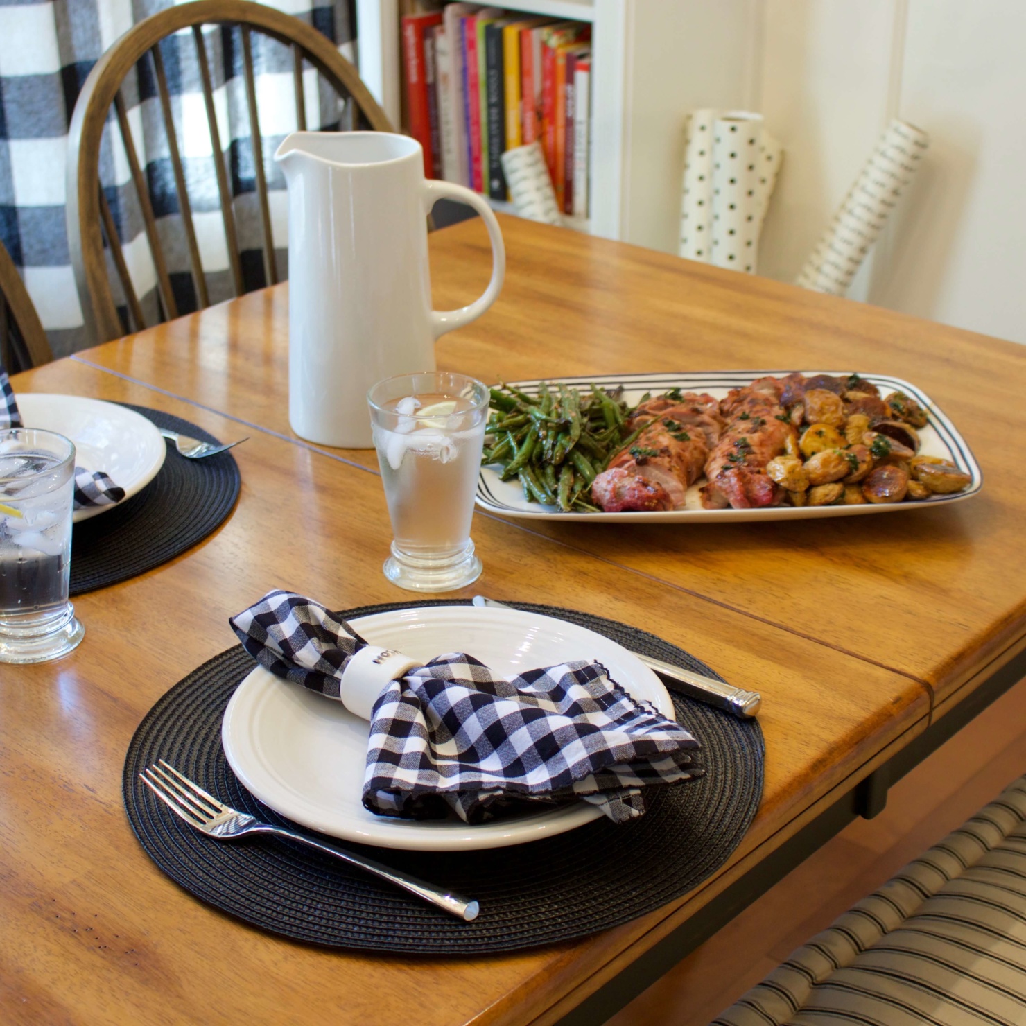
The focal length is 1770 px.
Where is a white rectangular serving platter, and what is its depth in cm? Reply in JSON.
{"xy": [694, 510], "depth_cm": 133.0}
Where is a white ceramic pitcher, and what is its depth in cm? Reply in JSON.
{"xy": [363, 273], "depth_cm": 140.9}
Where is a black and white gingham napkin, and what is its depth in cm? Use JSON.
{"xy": [479, 726], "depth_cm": 101.8}
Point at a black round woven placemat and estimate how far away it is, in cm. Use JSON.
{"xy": [497, 878], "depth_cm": 98.1}
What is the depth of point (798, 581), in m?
1.282
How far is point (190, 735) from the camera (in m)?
1.098
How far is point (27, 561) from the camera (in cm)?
116.3
